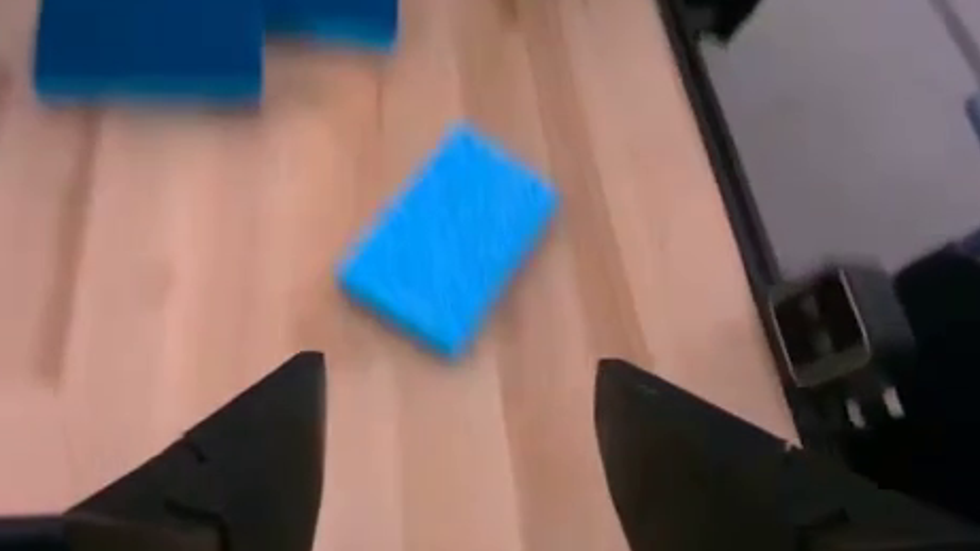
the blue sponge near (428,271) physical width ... 0.062 m
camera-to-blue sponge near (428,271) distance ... 0.296 m
